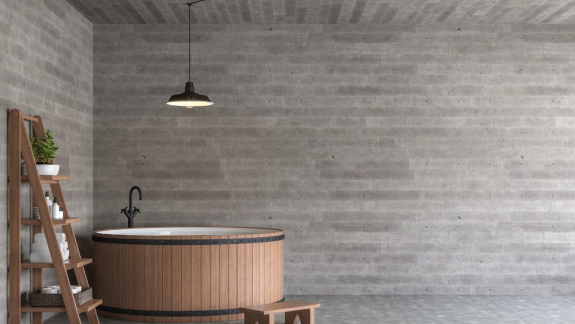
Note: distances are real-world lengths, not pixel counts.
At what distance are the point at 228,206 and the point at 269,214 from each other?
1.64 feet

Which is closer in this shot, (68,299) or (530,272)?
(68,299)

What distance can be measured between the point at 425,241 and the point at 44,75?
454 cm

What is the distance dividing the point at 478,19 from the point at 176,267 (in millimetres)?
4440

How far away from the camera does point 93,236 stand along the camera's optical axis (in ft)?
16.3

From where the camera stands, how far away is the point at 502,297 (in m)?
5.89

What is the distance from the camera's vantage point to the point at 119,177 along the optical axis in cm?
614

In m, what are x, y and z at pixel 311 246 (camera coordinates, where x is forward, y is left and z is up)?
(6.11, -0.29, -1.01)

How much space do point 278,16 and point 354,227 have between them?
266cm

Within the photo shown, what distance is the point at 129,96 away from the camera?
6.18 metres

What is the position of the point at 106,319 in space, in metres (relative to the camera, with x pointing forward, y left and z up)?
(4.75, 1.69, -1.47)

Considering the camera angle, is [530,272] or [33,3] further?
[530,272]

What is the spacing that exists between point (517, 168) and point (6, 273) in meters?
5.49

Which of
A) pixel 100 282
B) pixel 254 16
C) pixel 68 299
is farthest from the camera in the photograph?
pixel 254 16

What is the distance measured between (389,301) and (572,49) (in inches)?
148

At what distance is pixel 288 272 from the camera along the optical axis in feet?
20.0

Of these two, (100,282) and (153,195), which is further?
(153,195)

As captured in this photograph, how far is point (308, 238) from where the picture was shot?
6.11 metres

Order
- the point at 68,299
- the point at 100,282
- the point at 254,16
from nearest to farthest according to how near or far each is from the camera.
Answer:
the point at 68,299
the point at 100,282
the point at 254,16

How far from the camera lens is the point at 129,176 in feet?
20.2

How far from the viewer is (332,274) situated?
6.08 meters

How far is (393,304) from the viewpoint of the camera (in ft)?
18.1

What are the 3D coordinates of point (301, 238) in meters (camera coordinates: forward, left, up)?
(6.11, -0.17, -0.93)
